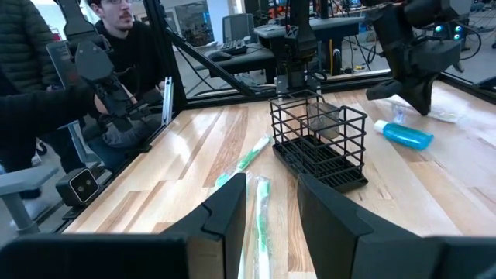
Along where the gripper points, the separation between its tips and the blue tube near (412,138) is 279 mm.
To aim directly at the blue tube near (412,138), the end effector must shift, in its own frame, down.
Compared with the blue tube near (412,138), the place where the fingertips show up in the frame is lower.
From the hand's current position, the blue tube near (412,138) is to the right.
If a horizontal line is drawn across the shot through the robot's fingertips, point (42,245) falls below it.
